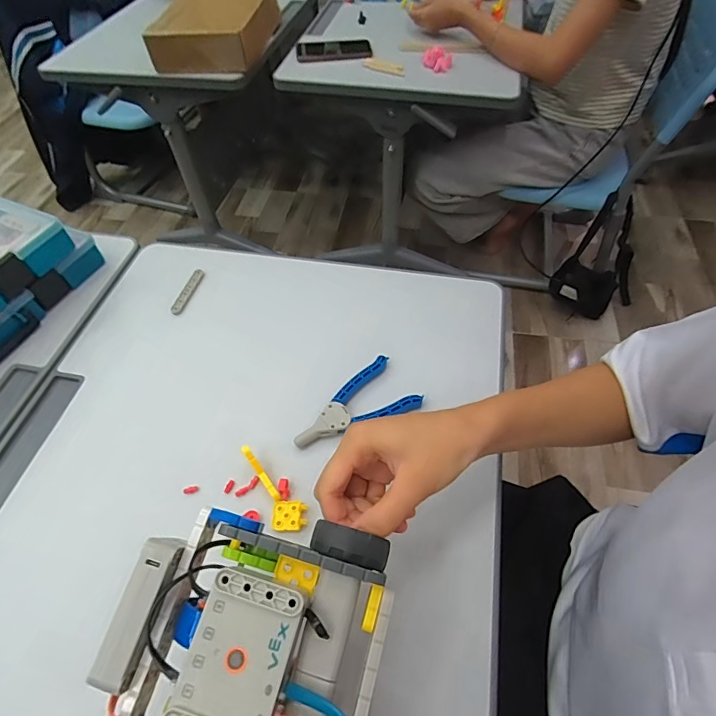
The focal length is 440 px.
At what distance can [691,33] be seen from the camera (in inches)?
40.34

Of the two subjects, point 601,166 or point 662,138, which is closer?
point 662,138

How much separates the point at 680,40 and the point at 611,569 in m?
1.245

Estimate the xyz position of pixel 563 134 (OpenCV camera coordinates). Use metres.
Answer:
(0.497, -0.540, 1.071)

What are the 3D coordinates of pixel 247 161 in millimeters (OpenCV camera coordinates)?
(-403, -719, 1619)

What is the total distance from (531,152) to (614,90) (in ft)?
0.737

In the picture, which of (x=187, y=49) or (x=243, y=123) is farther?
(x=243, y=123)

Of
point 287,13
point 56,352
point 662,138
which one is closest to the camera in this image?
point 56,352

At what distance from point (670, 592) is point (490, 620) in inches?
5.83

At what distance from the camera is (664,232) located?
1.568m

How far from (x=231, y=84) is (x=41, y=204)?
54.04 inches

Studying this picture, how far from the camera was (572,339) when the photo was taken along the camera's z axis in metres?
1.290

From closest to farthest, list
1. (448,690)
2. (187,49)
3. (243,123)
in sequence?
(448,690), (187,49), (243,123)

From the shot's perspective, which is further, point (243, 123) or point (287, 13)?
point (243, 123)

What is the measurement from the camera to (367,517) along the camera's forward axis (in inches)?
10.81

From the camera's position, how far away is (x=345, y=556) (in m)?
0.261

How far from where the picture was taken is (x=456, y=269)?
51.67 inches

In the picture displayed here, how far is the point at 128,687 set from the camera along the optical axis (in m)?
0.240

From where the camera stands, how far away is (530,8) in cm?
145.3

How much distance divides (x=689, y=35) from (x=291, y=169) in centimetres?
121.2

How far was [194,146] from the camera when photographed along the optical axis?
1519 mm

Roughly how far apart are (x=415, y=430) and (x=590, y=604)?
0.828 feet

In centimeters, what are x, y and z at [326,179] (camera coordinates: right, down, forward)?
(-12.2, -70.3, 173.9)
